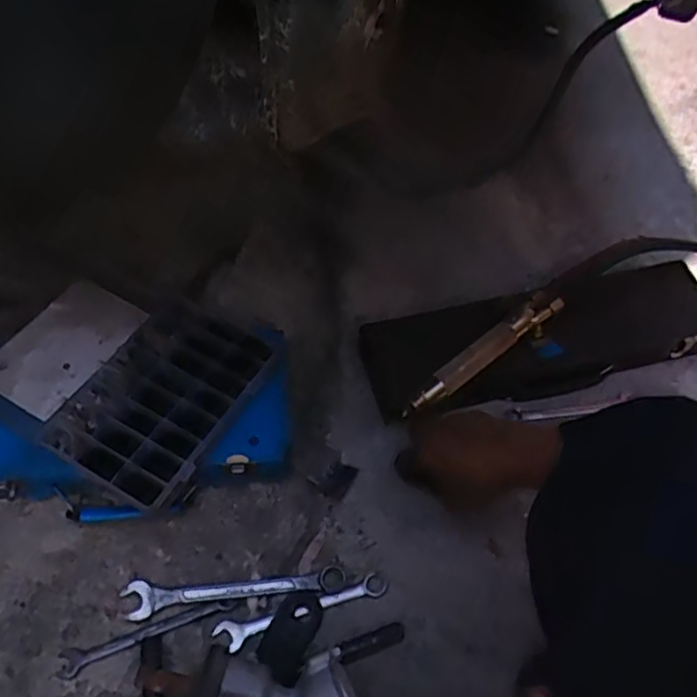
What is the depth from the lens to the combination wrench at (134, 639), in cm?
58.4
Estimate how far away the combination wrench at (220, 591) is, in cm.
60.3
